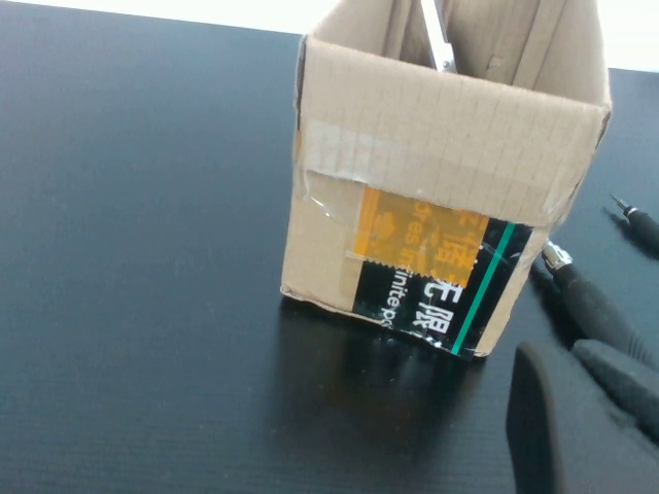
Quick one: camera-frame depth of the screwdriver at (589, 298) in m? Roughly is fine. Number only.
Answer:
0.31
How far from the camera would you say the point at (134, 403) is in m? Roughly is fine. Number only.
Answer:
0.25
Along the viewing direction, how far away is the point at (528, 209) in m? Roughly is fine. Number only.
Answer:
0.23
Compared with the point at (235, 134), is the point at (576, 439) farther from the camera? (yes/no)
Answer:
no
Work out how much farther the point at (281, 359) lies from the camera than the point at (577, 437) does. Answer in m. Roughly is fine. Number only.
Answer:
0.20
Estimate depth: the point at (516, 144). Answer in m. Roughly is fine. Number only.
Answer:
0.21
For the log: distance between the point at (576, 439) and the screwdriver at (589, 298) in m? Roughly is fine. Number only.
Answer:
0.25
